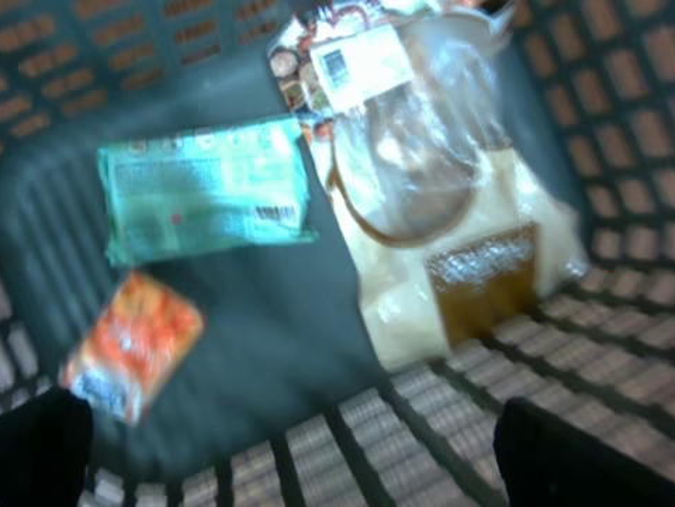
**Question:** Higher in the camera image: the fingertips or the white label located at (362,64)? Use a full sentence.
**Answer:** In the camera image, the white label located at (362,64) appears higher than the fingertips.

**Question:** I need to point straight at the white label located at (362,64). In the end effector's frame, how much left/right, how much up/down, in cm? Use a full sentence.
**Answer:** To center the white label located at (362,64) on the tool axis, the gripper moves 4.3 cm right and 5.5 cm up.

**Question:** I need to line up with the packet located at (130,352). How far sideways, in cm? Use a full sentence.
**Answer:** In the left-right direction, the packet located at (130,352) is displaced from the claw by 9.0 cm left.

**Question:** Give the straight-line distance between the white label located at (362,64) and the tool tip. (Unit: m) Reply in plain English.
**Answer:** Straight-line range from the fingertips to the white label located at (362,64): 0.230 m.

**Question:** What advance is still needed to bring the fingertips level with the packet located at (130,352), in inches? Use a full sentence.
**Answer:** In the pointing direction, the distance still to close between the jaws and the packet located at (130,352) is 5.4 in.

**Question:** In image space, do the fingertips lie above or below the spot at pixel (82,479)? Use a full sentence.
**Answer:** In the photo, the fingertips are above the spot at pixel (82,479).

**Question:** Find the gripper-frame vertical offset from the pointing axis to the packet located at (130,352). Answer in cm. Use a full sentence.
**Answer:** The up/down offset of the packet located at (130,352) from the tool axis, in the end effector's frame, is 9.1 cm down.

